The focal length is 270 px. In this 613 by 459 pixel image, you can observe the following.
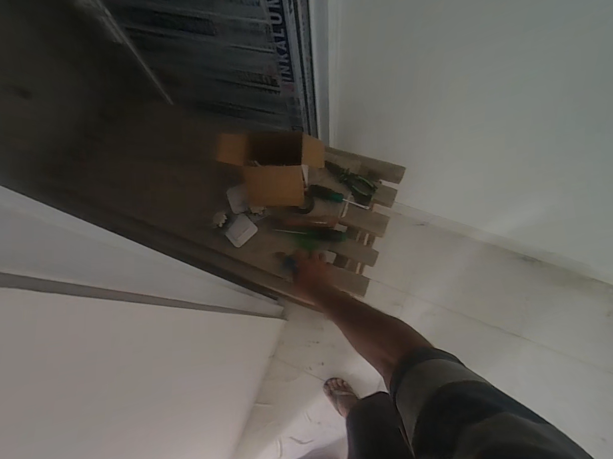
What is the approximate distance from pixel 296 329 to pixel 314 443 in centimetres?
44.0

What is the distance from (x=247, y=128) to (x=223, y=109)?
11.0 centimetres

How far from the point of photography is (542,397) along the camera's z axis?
110.8cm

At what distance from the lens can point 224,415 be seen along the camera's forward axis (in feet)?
3.705

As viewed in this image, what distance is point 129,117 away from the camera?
43.92 inches

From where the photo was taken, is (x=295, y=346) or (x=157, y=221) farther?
(x=295, y=346)

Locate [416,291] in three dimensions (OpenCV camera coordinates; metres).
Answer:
(0.497, 0.282, 1.245)

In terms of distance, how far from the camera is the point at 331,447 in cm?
109.1

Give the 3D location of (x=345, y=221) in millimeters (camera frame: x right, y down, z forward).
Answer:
(111, -22, 772)

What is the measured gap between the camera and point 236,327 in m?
1.221

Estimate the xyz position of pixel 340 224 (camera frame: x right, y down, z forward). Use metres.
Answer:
(0.096, -0.014, 0.773)

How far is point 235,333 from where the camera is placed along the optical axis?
1217 mm

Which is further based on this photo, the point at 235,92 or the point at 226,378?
the point at 226,378

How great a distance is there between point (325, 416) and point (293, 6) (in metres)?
1.379

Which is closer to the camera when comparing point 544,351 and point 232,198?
point 232,198

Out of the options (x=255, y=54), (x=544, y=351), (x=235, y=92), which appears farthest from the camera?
(x=544, y=351)

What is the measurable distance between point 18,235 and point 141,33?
0.879 meters

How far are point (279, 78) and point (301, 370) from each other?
1.133 m

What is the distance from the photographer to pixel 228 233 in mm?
766

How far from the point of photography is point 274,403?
3.860 feet

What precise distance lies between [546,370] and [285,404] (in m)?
1.074

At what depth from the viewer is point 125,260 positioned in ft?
1.107

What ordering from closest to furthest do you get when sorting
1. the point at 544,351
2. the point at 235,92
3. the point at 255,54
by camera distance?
the point at 255,54, the point at 235,92, the point at 544,351
